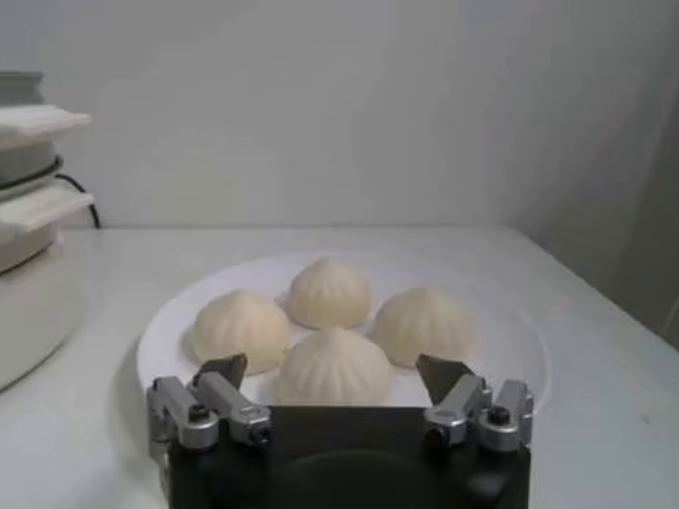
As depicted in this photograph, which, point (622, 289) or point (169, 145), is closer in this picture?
point (169, 145)

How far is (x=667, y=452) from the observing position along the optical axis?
298 mm

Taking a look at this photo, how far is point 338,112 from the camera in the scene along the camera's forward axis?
0.62 metres

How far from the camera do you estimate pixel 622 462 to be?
28.9 cm

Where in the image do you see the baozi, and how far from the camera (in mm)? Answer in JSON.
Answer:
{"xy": [333, 365], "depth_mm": 289}

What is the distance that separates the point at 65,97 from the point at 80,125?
0.35 metres

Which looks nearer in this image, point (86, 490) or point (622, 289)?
point (86, 490)

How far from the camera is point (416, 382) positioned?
348 mm

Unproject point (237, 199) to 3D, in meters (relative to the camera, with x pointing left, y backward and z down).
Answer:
(0.152, -0.662, -0.081)

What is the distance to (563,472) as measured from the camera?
279mm

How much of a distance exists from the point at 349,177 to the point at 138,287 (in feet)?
1.07

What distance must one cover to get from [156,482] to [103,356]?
15.5cm

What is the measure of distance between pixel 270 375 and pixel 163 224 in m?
0.41

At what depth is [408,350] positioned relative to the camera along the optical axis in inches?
13.74

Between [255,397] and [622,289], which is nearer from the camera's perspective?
[255,397]

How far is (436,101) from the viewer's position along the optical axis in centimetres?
62.7

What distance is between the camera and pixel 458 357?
347 millimetres

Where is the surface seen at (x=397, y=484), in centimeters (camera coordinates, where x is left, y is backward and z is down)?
(-1.6, -12.6, 6.4)
